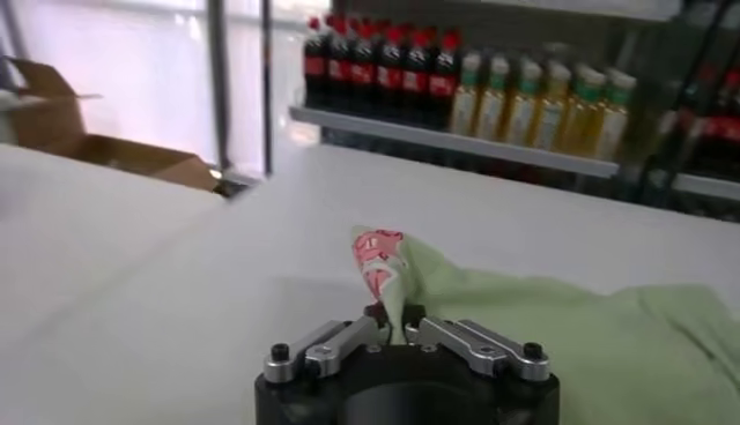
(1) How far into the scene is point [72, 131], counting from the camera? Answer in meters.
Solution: 1.995
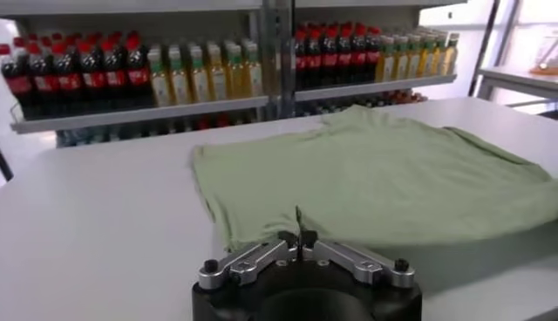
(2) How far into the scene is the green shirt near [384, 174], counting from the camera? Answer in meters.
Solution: 0.491
